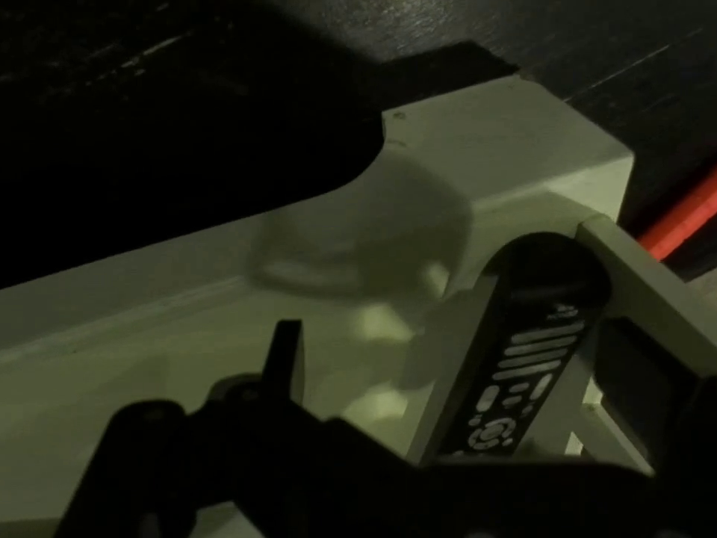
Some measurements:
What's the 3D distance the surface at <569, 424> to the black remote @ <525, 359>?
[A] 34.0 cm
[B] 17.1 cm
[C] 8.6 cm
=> [C]
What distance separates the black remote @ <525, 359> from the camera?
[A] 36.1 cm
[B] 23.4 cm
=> [B]
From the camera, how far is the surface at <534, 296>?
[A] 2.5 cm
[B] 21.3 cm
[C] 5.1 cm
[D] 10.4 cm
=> [B]
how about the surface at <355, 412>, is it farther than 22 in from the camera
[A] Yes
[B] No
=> [B]
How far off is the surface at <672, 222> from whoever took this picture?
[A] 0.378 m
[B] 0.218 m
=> [A]
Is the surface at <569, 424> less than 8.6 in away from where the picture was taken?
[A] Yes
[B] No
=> [B]
